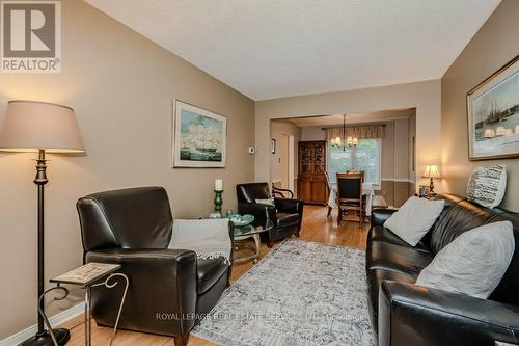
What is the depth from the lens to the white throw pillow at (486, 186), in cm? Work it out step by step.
Edges: (490, 165), (490, 208)
Real size across the line of sight ≈ 31.2 cm
Apparent size = 208 − 165 = 43 px
Focal length ≈ 240 px
Distance from the camera = focal length × real size / apparent size = 240 × 31.2 / 43 = 174.1 cm
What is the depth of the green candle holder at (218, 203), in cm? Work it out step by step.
Edges: (220, 190), (219, 213)
Real size across the line of sight ≈ 30.7 cm
Apparent size = √((220 − 219)² + (213 − 190)²) = 23 px
Distance from the camera = focal length × real size / apparent size = 240 × 30.7 / 23 = 320.3 cm
